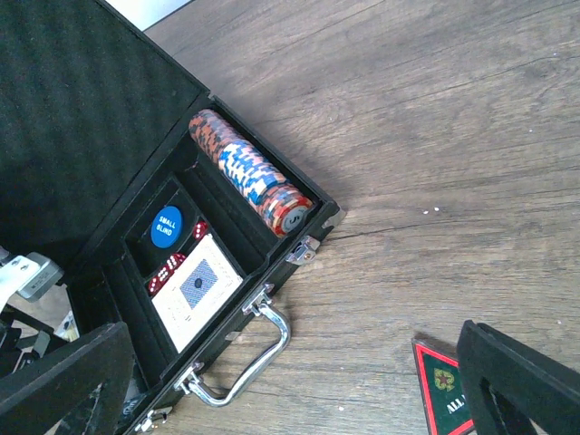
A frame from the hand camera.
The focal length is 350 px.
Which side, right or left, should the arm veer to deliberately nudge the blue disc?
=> Left.
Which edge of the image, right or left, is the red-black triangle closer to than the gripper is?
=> Right.
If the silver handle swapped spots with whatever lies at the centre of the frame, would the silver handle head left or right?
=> Right.
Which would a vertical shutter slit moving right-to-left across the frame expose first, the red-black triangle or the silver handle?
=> The red-black triangle.
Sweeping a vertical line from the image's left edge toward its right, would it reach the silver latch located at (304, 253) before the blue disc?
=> No.
